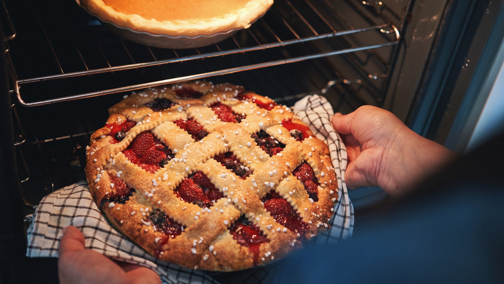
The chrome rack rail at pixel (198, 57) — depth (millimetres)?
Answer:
Around 599 mm.
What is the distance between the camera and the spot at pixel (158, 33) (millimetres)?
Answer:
The depth is 580 mm.
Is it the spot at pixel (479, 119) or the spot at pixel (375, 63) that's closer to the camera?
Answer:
The spot at pixel (479, 119) is nearer the lens.
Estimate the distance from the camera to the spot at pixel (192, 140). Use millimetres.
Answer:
I'd estimate 596 mm.
